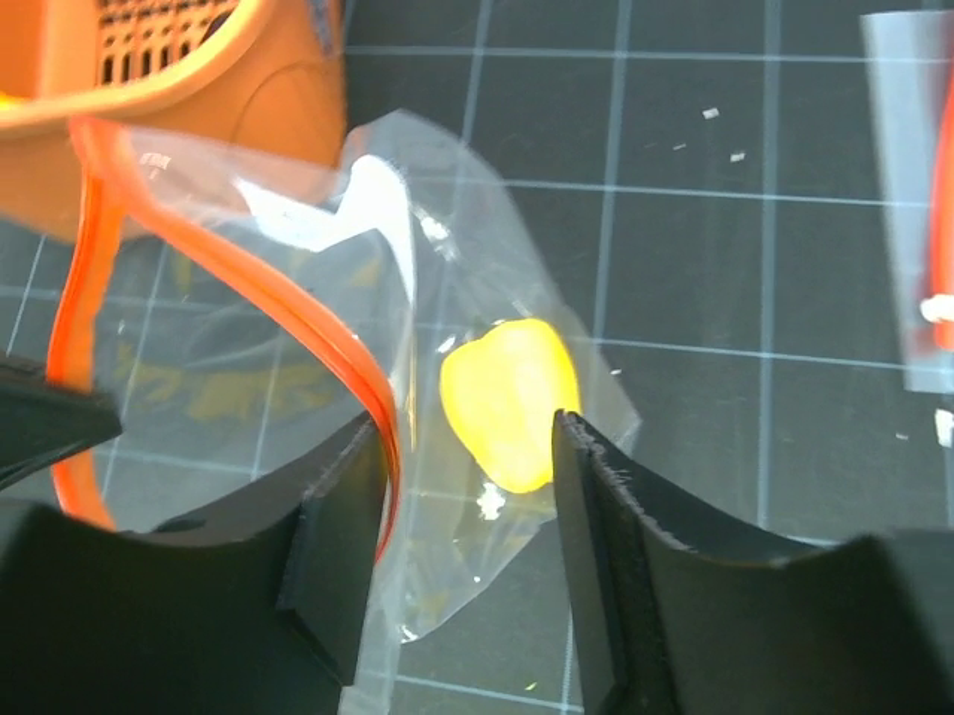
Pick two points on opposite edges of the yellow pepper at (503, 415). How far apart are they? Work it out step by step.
Actual span ≈ 7.1 cm
Endpoints: (461, 439), (575, 374)
Apparent span = √((575 - 461)² + (439 - 374)²) = 131 px
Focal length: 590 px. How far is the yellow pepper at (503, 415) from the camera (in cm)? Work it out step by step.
Depth = focal length × actual span / apparent span = 590 × 7.1 / 131 = 32.0 cm
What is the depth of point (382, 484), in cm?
13.0
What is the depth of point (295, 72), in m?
0.32
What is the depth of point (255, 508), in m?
0.08
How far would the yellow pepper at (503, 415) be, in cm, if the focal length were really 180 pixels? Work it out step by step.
Depth = focal length × actual span / apparent span = 180 × 7.1 / 131 = 9.8 cm
